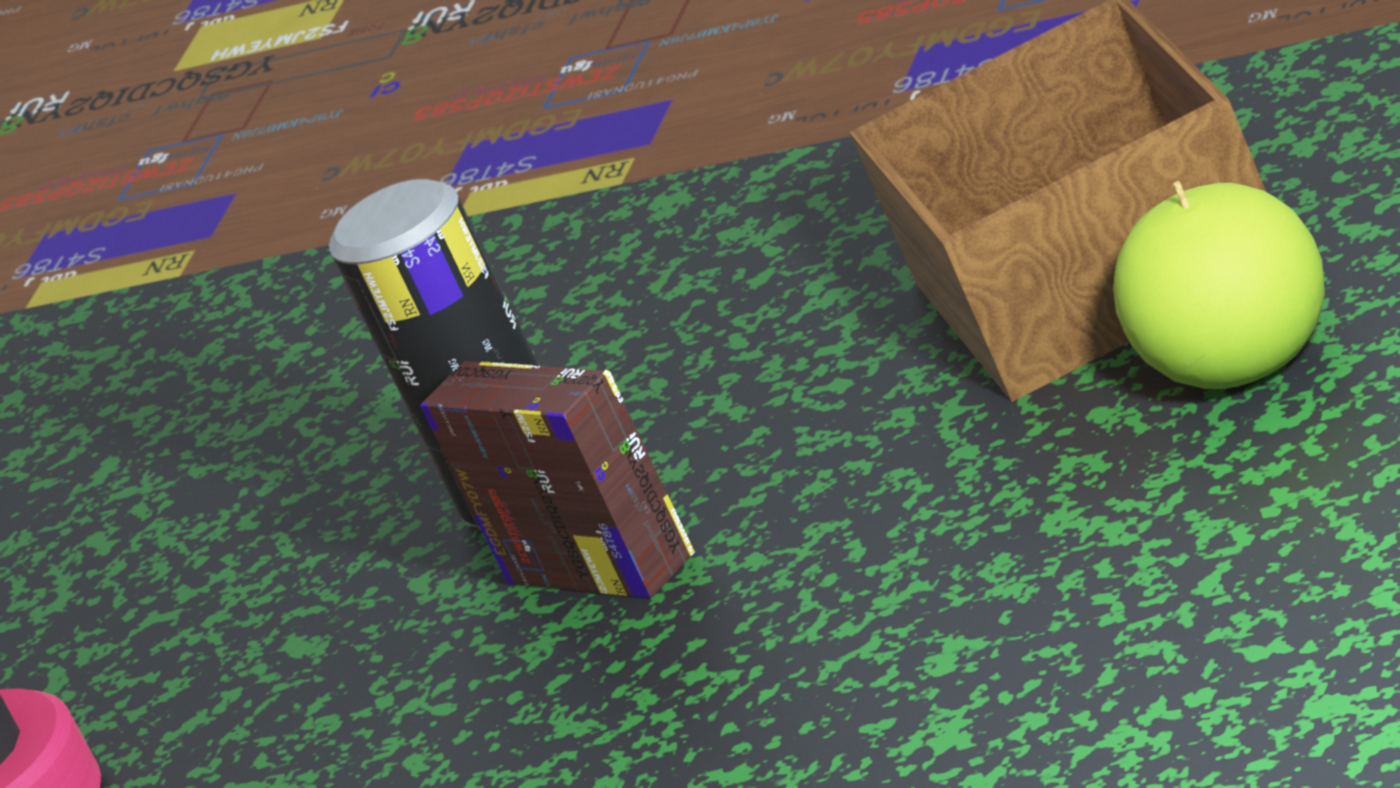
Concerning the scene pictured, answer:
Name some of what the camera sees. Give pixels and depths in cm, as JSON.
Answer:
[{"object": "bin", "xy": [1025, 140], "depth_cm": 245.5}]

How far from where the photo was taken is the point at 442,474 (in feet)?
7.972

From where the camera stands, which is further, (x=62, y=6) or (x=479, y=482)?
(x=62, y=6)

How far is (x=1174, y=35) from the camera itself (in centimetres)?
423.2

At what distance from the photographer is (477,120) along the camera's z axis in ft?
14.914

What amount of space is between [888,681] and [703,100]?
7.284 feet

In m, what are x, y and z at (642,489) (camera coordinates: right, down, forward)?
(-0.021, 0.035, 2.338)

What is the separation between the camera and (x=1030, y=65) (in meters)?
2.443

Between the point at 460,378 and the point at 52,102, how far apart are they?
2554mm

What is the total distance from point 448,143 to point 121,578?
2026mm

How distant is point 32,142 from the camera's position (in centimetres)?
482.2

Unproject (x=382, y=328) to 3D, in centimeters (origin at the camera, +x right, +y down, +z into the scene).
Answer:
(-12.1, -2.5, 239.0)

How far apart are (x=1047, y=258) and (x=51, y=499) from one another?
0.485 m

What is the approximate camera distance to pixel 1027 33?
4320 millimetres

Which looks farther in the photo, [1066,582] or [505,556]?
[505,556]

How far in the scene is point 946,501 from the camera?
2321mm

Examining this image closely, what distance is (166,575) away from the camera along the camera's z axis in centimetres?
251.0

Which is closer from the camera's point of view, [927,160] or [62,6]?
[927,160]
